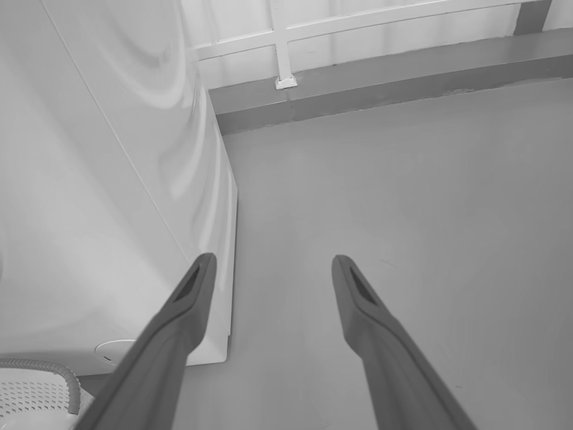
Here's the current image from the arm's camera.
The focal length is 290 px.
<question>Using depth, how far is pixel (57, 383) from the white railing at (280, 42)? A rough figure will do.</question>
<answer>0.93 m</answer>
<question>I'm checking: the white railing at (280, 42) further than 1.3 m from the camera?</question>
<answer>no</answer>
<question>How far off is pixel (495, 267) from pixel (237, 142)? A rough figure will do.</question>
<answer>roughly 0.75 m</answer>
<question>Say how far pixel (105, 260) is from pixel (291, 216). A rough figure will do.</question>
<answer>Estimated: 0.45 m.</answer>
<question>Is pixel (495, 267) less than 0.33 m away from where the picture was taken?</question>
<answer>no</answer>
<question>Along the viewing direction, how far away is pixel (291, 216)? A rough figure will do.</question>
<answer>0.65 m from the camera.</answer>
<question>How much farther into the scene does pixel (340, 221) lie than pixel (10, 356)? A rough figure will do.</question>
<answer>By about 0.28 m.</answer>
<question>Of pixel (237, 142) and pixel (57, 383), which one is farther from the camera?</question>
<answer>Pixel (237, 142) lies farther out.</answer>
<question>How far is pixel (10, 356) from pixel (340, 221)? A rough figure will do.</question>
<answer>The distance is about 0.57 m.</answer>
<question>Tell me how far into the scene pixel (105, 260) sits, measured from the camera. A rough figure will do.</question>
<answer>I'd estimate 0.24 m.</answer>
